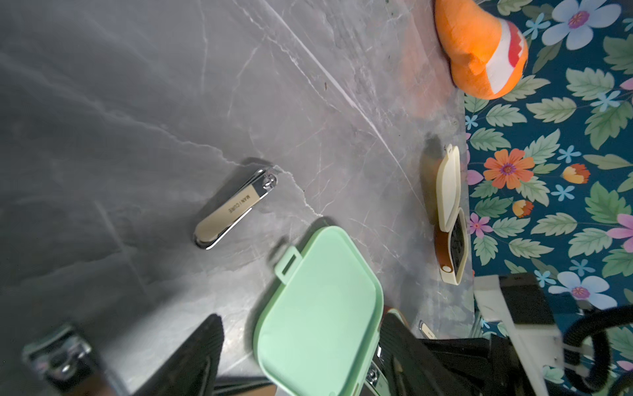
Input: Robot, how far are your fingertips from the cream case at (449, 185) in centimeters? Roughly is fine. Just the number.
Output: 33
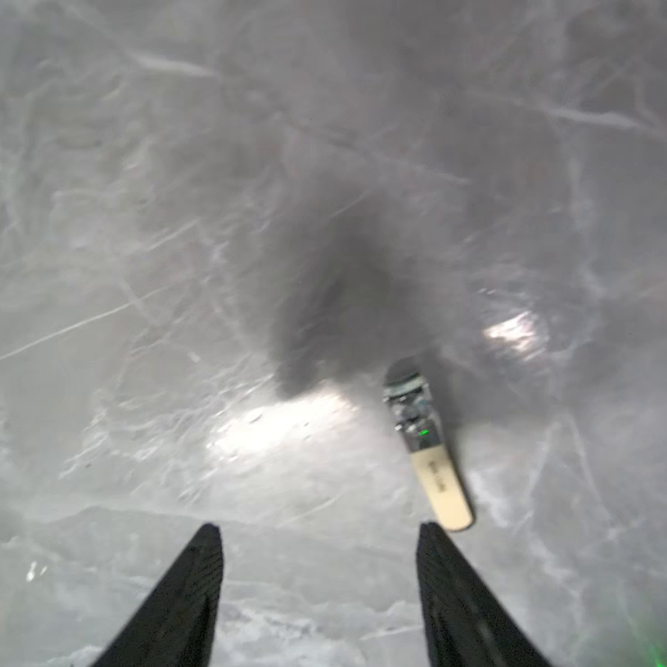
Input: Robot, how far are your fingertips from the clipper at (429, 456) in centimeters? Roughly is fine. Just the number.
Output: 5
